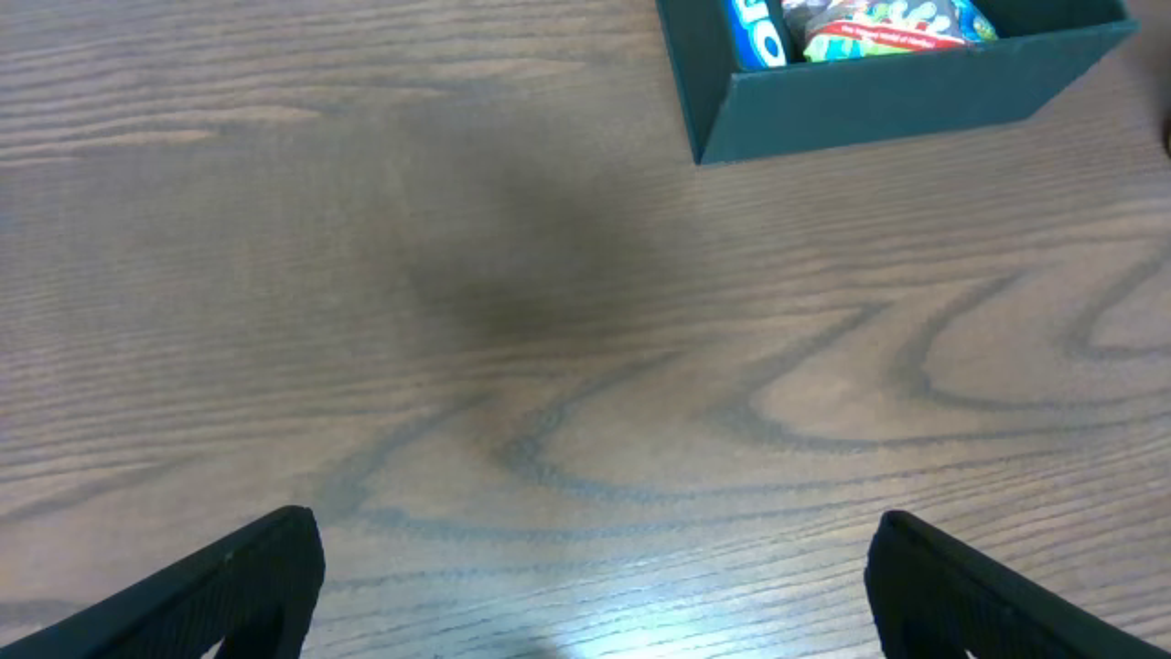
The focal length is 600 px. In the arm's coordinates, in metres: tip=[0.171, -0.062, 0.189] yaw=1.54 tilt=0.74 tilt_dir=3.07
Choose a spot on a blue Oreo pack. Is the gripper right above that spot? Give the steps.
Blue Oreo pack: at (762, 39)
Where the gripper would land: (573, 515)
Error right in the picture ≈ 0.093 m
Error up in the picture ≈ 0.237 m
Picture right, in the arm's axes = (cos(yaw), sin(yaw)) = (cos(1.54), sin(1.54)) = (0.031, 1.000)
Picture up, in the arm's axes = (-sin(yaw), cos(yaw)) = (-1.000, 0.031)
Move = error right × picture right + error up × picture up = 0.093 × (0.031, 1.000) + 0.237 × (-1.000, 0.031) = (-0.234, 0.100) m
New position = tip + move = (0.171, -0.062) + (-0.234, 0.100) = (-0.063, 0.038) m
Distance to move = √((-0.234)² + 0.100²) = 0.254 m
Lined up (within 0.02 m)? 0.254 ≥ 0.02, so no
